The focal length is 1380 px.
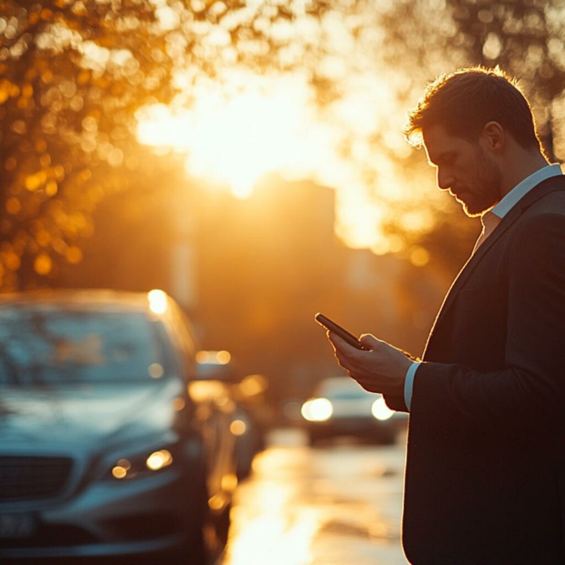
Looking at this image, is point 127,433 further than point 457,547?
Yes

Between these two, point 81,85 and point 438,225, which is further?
point 438,225

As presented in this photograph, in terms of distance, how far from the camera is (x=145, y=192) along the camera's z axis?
20109 millimetres

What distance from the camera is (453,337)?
3053 mm

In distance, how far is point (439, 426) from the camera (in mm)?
2979

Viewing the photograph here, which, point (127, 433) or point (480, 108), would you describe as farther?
point (127, 433)

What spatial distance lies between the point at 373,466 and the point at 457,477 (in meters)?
16.6

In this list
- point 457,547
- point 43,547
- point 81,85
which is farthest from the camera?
point 81,85

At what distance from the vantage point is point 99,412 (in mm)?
8078

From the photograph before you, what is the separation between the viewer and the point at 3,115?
13.6 metres

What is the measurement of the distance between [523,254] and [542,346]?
0.69 feet

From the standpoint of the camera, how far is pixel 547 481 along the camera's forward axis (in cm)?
288

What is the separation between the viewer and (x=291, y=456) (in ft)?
81.0

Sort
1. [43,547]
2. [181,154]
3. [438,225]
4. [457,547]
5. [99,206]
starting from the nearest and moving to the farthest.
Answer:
[457,547] < [43,547] < [181,154] < [438,225] < [99,206]

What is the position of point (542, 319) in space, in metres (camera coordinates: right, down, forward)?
(0.52, 0.07, 2.78)

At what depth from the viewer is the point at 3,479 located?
770 centimetres

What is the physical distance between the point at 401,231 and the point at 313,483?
10.1 metres

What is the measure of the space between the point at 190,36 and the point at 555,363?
8.21m

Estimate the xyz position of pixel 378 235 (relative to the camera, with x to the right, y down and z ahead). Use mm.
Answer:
(1783, -879, 25719)

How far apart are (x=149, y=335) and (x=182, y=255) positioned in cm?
7051

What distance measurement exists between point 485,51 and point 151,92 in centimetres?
1163

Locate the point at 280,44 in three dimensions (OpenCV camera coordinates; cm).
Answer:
(-2, -206, 1200)

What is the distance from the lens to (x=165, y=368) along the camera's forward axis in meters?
9.15
